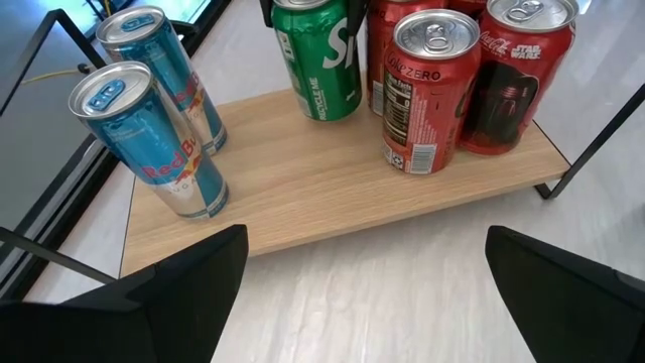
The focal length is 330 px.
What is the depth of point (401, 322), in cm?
26.8
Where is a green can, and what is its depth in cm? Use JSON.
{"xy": [309, 20], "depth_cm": 23.0}
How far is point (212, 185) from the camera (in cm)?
27.5
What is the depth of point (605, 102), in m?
0.37
